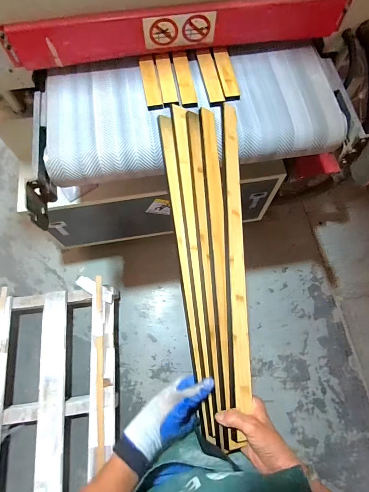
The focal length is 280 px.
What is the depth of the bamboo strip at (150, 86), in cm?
74.1
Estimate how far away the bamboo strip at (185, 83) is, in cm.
75.1
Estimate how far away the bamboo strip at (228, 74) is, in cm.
75.6
